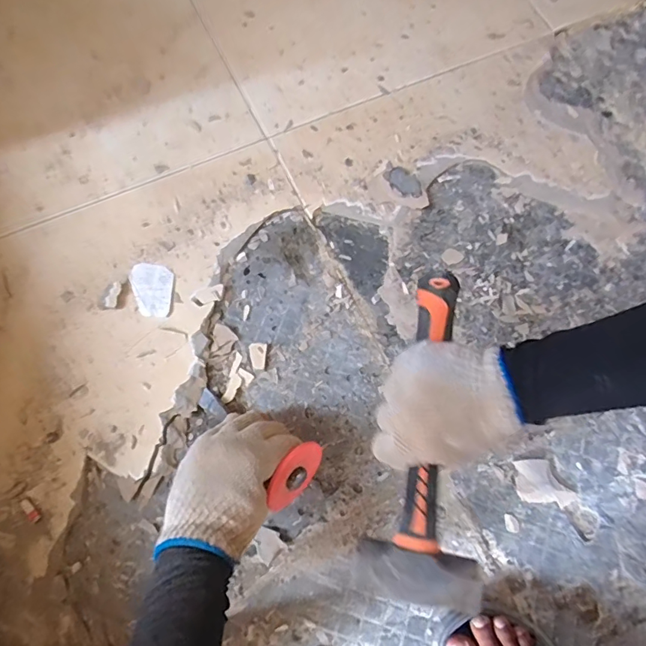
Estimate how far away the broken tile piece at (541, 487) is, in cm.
52.8
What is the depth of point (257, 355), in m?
0.558
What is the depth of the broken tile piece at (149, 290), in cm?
57.2
